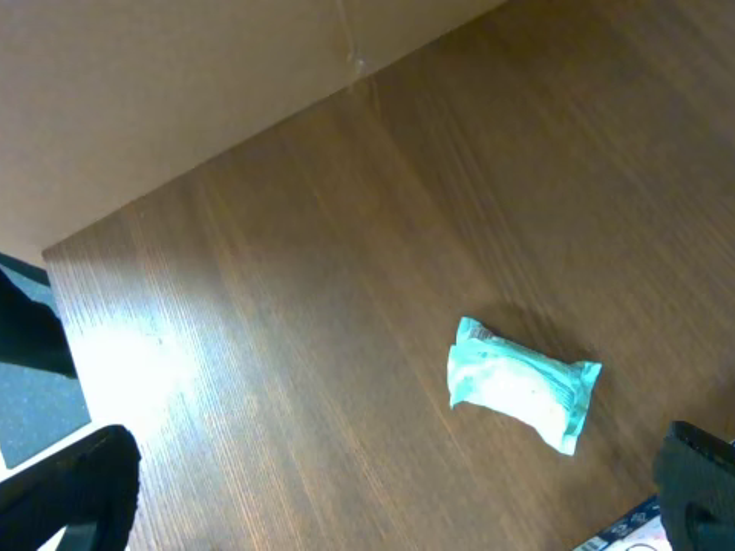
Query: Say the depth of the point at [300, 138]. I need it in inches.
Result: Roughly 21.6 in from the viewpoint.
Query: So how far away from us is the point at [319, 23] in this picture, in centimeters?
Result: Roughly 47.1 cm.
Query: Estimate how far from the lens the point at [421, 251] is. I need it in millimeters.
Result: Around 474 mm.
